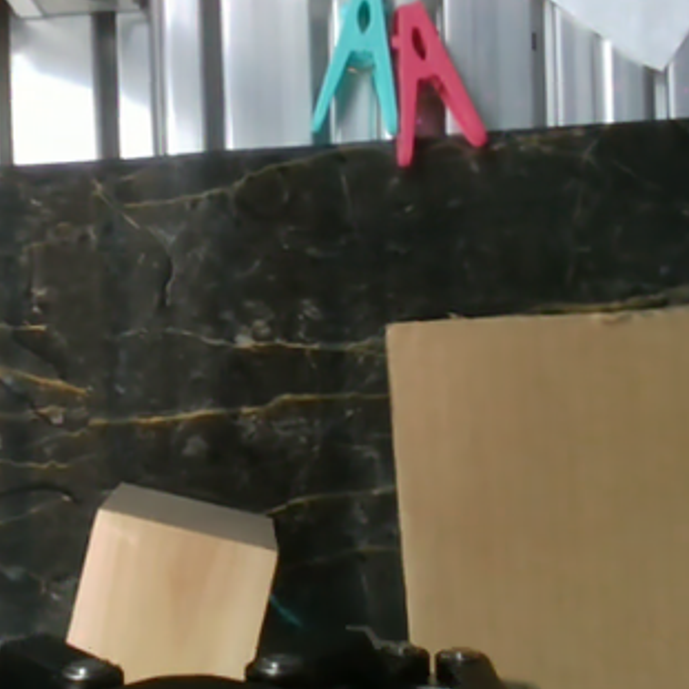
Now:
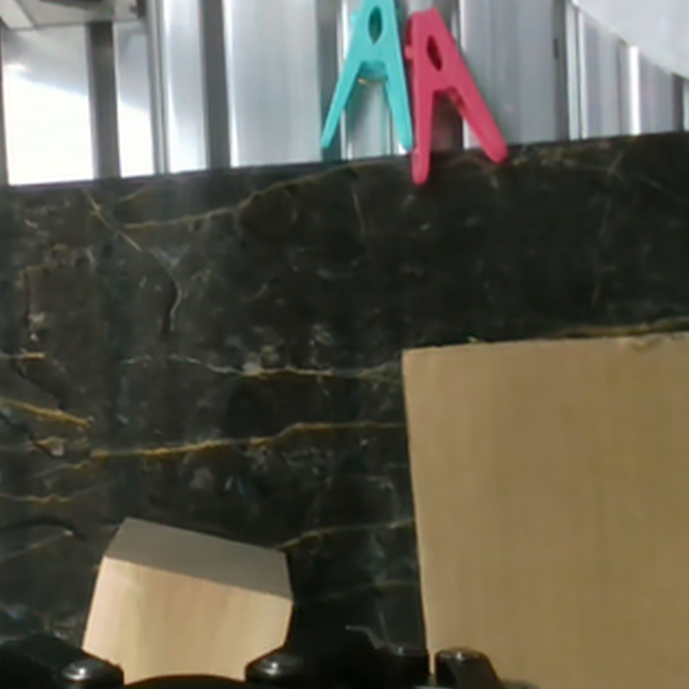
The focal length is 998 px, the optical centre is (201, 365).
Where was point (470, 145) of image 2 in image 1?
[452, 131]
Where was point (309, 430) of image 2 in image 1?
[296, 401]
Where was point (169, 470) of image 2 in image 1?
[163, 438]
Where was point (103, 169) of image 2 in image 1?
[104, 151]
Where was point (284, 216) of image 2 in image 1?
[276, 196]
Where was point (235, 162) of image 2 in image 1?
[231, 146]
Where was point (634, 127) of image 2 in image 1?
[608, 116]
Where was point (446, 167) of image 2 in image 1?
[429, 151]
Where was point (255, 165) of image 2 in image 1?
[250, 148]
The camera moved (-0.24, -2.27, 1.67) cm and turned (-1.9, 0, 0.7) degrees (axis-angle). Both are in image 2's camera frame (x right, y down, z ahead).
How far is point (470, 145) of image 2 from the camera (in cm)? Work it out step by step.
Match in image 1: (452, 131)
Lens distortion: small
Corrected for the turn = (452, 131) rotated by (1.9, 0, -0.7) degrees = (451, 93)
Shift in y = 93 - 145 = -52 px
Pixels from centre = 93 - 365 = -272 px
Depth = (focal length · move down - pixels from centre · move ahead) / shift = (998 · (-2.27) - (-272) · 1.67) / (-52) = (-2265.46 - (-454.24)) / (-52) = -1811.22 / (-52) = 34.8 cm
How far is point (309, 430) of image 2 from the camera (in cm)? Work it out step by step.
Match in image 1: (296, 401)
Lens distortion: small
Corrected for the turn = (296, 401) rotated by (1.9, 0, -0.7) degrees = (296, 367)
Shift in y = 367 - 430 = -63 px
Pixels from centre = 367 - 365 = 2 px
Depth = (focal length · move down - pixels from centre · move ahead) / shift = (998 · (-2.27) - 2 · 1.67) / (-63) = (-2265.46 - 3.34) / (-63) = -2268.8 / (-63) = 36.0 cm
